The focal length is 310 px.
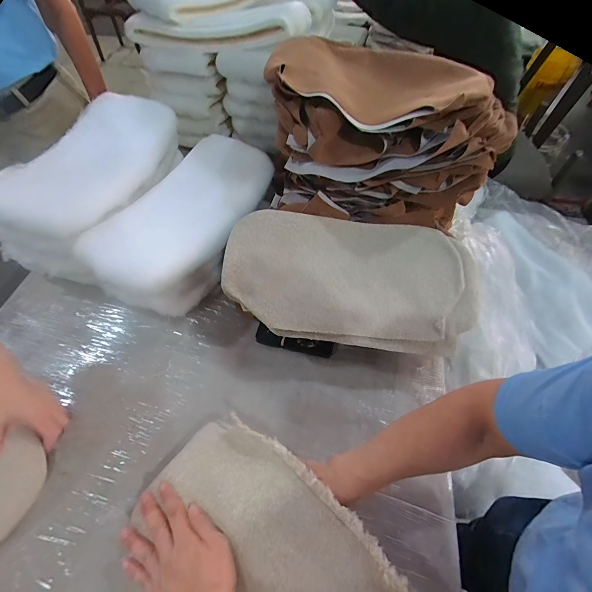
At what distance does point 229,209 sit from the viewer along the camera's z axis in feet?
2.282

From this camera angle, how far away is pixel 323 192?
70.7 cm

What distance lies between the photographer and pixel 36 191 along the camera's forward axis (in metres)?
0.628

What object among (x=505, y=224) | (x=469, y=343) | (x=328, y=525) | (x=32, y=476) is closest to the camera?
(x=328, y=525)

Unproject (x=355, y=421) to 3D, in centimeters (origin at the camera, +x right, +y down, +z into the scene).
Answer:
(11.0, 23.1, 56.5)

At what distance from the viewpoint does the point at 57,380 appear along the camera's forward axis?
2.016 ft

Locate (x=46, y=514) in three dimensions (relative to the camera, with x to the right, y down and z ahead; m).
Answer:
(-0.404, 0.354, 0.497)

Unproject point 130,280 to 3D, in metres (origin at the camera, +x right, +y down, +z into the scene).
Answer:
(-0.325, -0.030, 0.603)

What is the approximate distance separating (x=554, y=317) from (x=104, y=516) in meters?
1.155

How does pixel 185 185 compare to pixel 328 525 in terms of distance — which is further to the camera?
pixel 185 185

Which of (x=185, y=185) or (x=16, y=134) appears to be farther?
(x=16, y=134)

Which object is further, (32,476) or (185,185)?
(185,185)

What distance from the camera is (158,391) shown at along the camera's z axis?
0.605 m

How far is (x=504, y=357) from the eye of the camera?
2.351 ft

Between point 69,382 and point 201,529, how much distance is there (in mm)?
401

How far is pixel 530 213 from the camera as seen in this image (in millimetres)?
1094

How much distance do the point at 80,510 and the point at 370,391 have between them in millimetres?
535

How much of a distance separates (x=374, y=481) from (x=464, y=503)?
2.091 feet

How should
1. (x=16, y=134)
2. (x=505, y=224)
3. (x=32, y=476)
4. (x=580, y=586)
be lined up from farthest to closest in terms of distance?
(x=505, y=224) > (x=16, y=134) > (x=32, y=476) > (x=580, y=586)

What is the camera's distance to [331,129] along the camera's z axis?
60.5cm

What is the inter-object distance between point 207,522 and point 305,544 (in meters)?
0.144

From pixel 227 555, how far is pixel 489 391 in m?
0.407

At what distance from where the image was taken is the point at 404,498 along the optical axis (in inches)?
19.73
